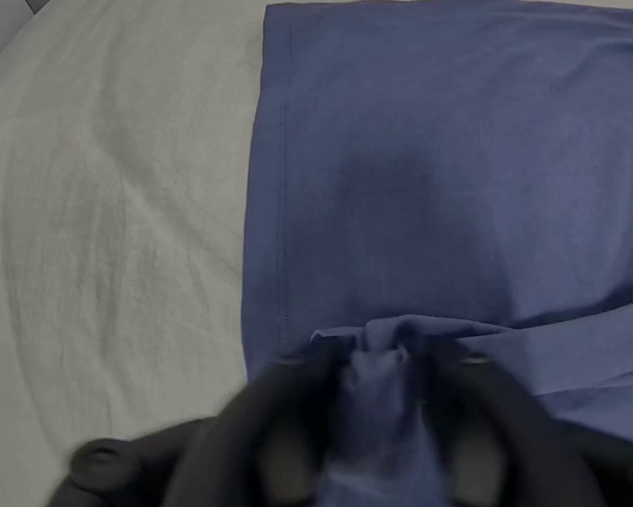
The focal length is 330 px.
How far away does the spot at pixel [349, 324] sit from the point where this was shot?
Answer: roughly 155 millimetres
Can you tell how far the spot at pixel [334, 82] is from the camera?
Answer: roughly 202 millimetres
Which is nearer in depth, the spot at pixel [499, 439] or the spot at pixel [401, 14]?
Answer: the spot at pixel [499, 439]
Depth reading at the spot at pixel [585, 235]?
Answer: roughly 139 millimetres
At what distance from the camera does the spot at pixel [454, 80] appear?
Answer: roughly 181 millimetres
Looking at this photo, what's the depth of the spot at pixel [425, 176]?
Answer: roughly 170 millimetres
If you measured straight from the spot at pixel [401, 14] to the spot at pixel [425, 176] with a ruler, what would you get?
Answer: roughly 145 millimetres
